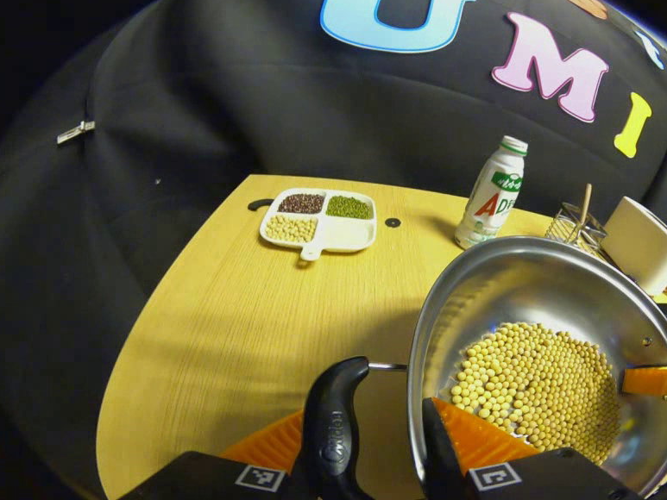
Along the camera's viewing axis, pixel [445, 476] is 0.056 metres out.
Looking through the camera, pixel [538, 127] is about 0.488 metres away.
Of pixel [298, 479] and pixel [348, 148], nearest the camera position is pixel [298, 479].
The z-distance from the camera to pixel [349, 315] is 0.275 metres.
